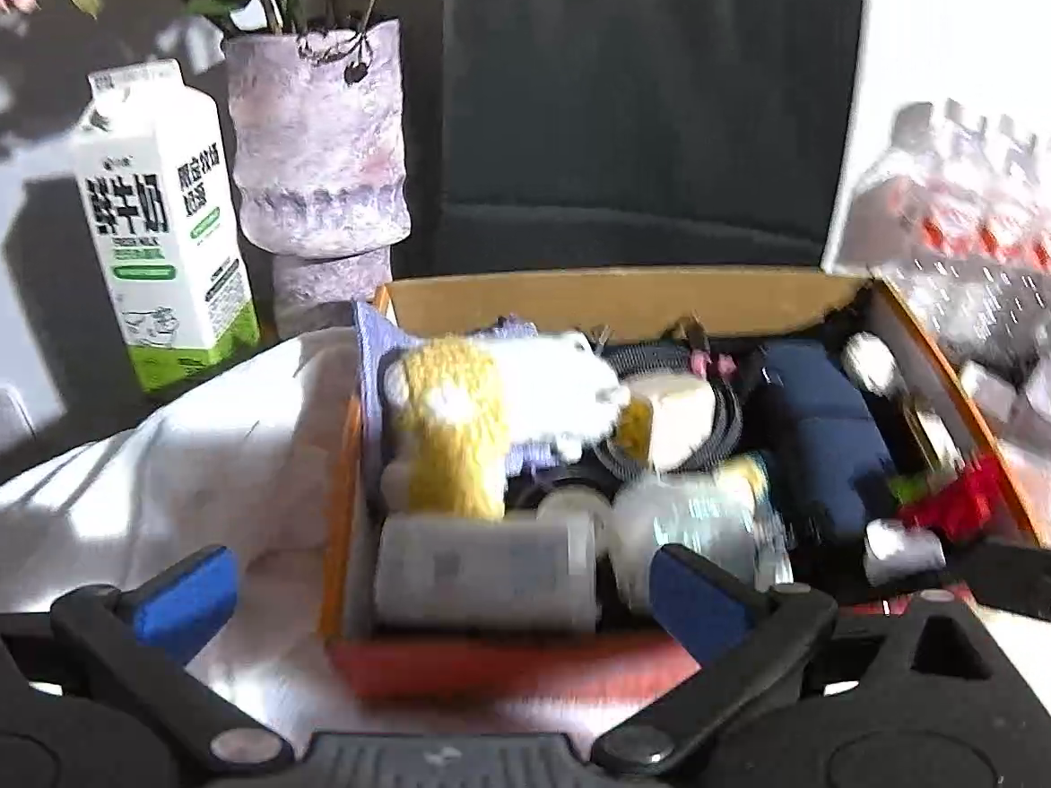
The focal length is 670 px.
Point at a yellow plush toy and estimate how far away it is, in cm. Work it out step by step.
Location: (444, 386)
Edge pixels: (406, 439), (507, 422)
Apparent span = √((507 - 406)² + (439 - 422)²) = 102 px
Physical span ≈ 4.8 cm
Depth = focal length · physical span / apparent span = 670 · 4.8 / 102 = 31.5 cm
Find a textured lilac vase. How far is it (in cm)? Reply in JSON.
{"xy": [319, 172], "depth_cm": 38.8}
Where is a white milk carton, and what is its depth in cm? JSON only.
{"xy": [150, 168], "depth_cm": 34.6}
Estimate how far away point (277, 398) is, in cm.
34.4
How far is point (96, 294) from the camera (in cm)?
62.1
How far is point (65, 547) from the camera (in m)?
0.27
